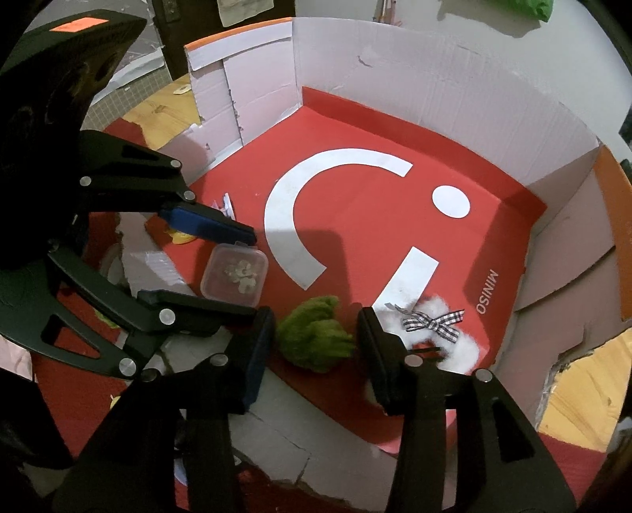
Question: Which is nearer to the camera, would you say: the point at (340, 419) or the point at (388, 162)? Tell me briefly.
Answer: I'd say the point at (340, 419).

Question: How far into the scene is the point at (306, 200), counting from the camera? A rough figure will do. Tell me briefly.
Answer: That's 16cm.

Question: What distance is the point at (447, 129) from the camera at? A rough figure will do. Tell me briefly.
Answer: I'd say 15cm.

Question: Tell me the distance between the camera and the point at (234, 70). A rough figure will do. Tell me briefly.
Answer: The point at (234, 70) sits about 14cm away.

